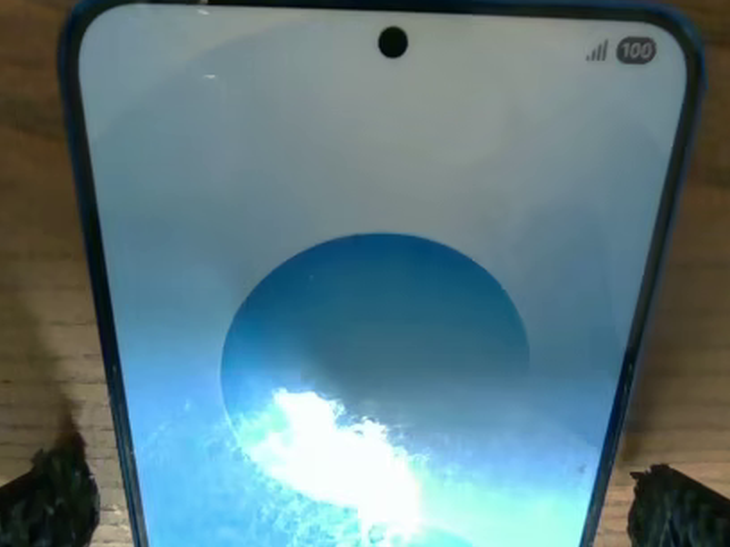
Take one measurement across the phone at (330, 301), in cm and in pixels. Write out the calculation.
Real span ≈ 8.3 cm
Edges: (95, 301), (650, 301)
Apparent span = 650 - 95 = 555 px
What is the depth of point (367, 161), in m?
0.08
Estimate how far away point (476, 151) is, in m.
0.08
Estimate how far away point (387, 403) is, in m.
0.09
